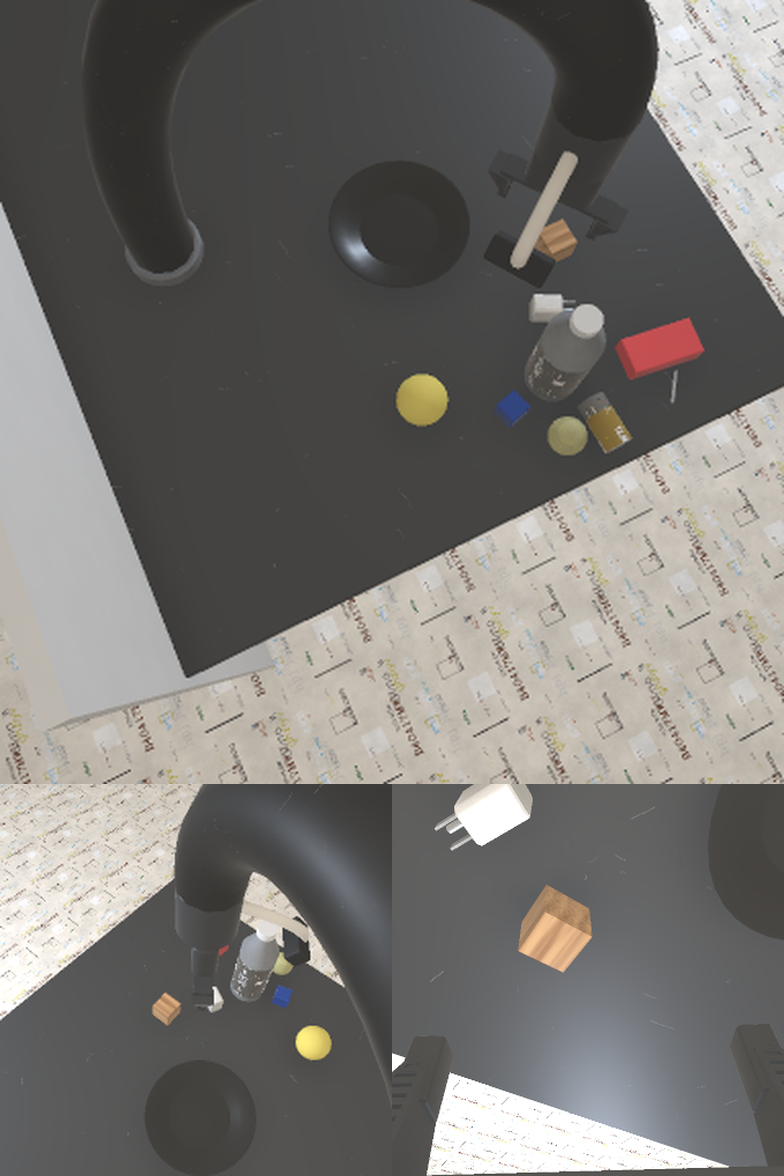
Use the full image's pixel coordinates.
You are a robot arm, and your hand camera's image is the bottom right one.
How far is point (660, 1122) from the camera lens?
1.545 feet

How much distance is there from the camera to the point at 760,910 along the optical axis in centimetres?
26.8

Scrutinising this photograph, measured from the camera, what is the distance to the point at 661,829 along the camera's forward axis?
0.805 ft

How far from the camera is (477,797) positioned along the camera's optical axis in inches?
7.72

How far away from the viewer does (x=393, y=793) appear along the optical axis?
223mm

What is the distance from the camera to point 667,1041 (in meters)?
0.377

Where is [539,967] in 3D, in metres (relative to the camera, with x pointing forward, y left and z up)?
(0.311, 0.037, 0.009)

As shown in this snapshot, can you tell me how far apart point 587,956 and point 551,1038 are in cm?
9.8

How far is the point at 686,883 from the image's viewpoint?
0.271 m

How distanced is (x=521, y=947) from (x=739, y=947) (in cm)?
16.5

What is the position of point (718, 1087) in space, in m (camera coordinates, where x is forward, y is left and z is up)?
(0.430, -0.138, -0.113)

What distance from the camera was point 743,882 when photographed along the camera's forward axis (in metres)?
0.256
